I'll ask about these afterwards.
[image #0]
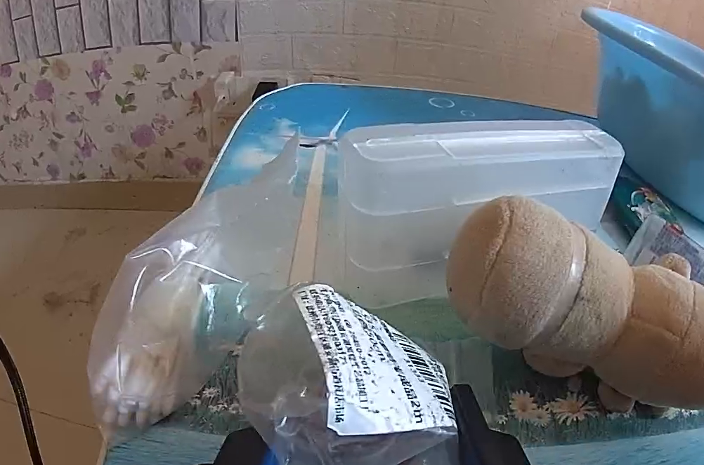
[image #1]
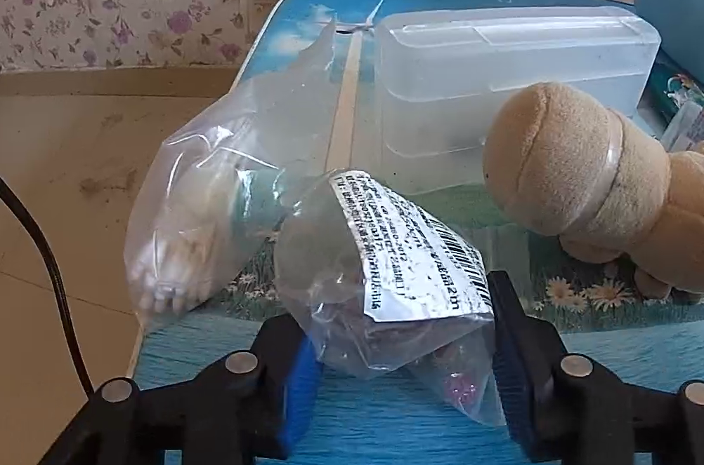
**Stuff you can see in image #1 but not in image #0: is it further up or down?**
down

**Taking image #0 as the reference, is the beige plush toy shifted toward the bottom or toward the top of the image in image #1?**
toward the top

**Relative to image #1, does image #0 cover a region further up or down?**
up

